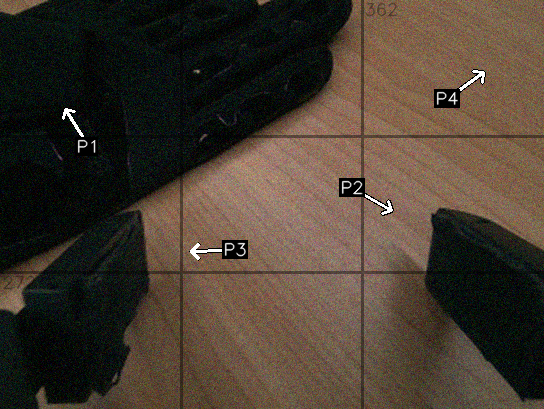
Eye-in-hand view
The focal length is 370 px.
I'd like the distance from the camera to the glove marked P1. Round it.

around 0.12 meters

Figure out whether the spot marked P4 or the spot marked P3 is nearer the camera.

the spot marked P3

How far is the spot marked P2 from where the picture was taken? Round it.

around 0.12 meters

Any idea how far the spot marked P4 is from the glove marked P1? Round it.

around 0.16 meters

